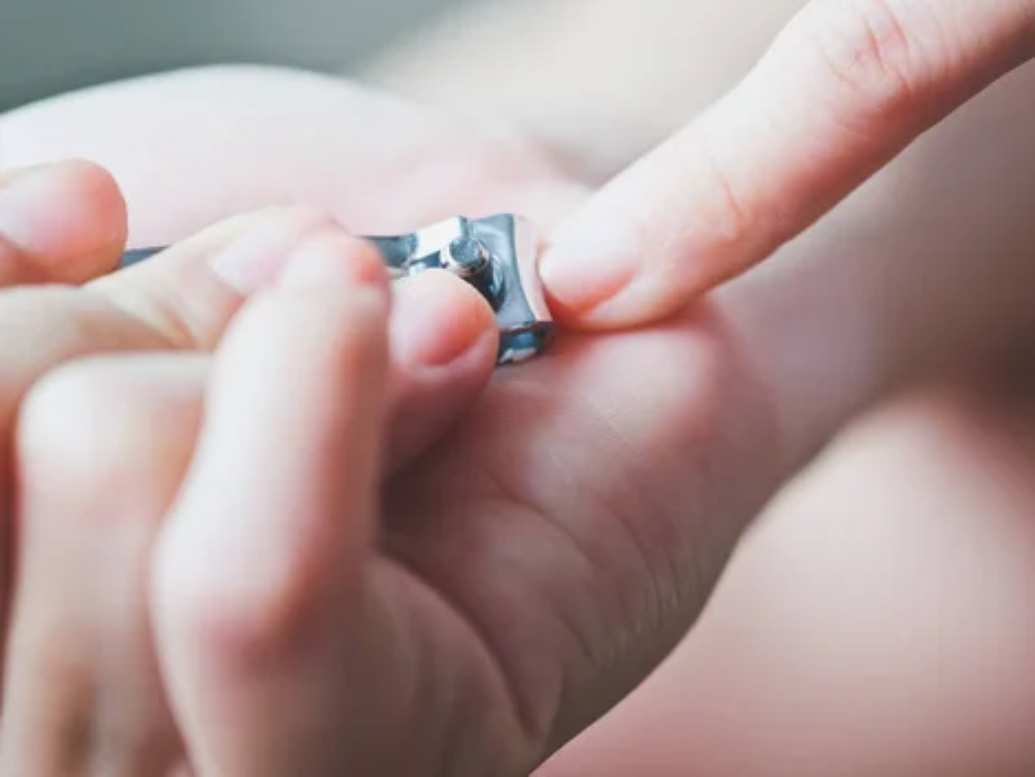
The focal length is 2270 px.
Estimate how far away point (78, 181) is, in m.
0.237
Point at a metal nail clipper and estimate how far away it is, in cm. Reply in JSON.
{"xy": [478, 267], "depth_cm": 24.9}
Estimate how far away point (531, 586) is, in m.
0.221
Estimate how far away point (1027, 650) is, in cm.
30.6
